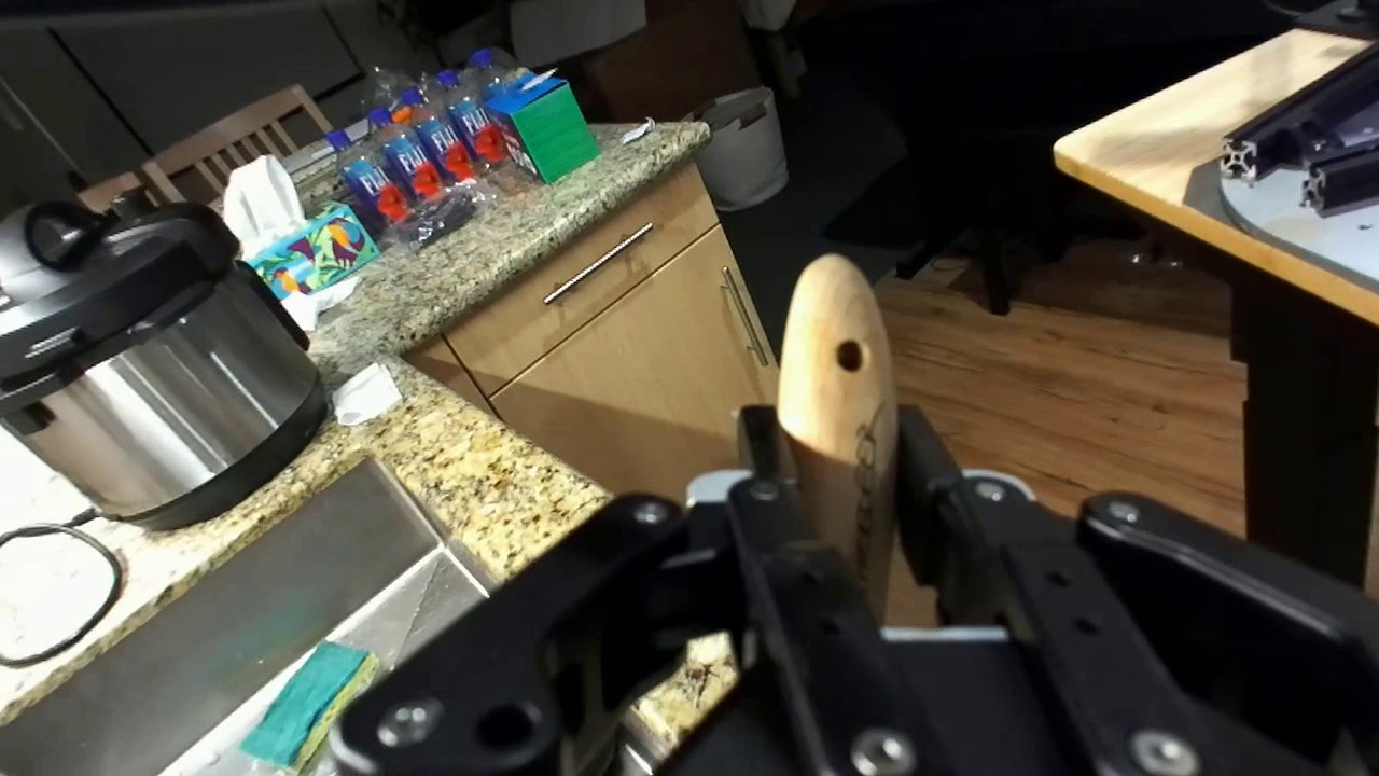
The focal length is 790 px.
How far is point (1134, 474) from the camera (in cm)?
143.4
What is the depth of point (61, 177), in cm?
337.4
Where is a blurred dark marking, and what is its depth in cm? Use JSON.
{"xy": [869, 474], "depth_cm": 15.1}
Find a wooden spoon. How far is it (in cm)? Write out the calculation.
Location: (835, 344)
Edge pixels: (782, 437), (896, 437)
Apparent span = 896 - 782 = 114 px
Physical span: about 2.2 cm
Distance from the camera = focal length * physical span / apparent span = 790 * 2.2 / 114 = 15.2 cm
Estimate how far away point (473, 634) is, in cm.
9.6
